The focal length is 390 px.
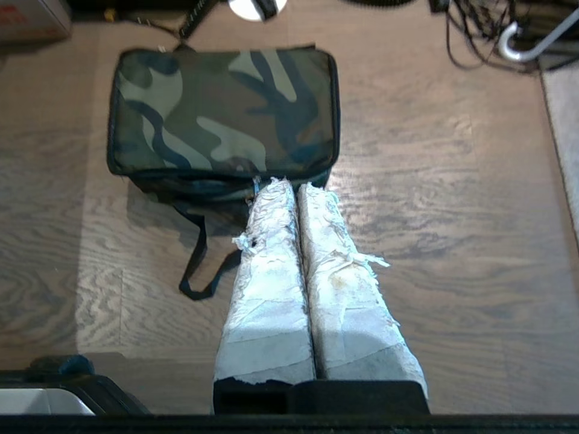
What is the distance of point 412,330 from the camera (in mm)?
640

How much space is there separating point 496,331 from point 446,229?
6.97 inches

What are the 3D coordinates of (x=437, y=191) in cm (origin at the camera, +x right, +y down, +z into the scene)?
(25.3, -4.3, 68.7)

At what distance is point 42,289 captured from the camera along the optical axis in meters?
0.638

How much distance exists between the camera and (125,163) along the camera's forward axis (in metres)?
0.507

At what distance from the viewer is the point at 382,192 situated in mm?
686

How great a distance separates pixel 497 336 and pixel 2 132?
3.100ft

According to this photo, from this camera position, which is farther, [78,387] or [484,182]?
[484,182]

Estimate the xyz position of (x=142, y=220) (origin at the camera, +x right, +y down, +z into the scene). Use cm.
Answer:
(-25.9, 0.6, 66.7)

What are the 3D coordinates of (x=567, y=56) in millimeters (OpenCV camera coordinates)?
(501, -289, 738)

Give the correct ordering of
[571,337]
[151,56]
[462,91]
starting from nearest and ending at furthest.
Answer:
[151,56], [571,337], [462,91]

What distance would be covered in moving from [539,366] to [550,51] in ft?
1.809

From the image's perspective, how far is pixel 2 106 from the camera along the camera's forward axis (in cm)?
71.2

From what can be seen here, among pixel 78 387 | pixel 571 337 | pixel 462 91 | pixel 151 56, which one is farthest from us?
pixel 462 91

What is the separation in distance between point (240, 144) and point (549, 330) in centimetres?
56.6

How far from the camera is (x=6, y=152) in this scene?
69.1 centimetres

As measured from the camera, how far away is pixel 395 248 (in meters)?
0.665

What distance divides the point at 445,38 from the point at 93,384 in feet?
2.630

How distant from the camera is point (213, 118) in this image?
516 mm

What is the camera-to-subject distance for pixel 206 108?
51.8cm

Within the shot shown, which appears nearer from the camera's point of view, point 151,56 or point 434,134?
point 151,56

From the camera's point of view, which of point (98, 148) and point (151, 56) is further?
point (98, 148)

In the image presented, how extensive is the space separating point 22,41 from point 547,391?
3.689 ft
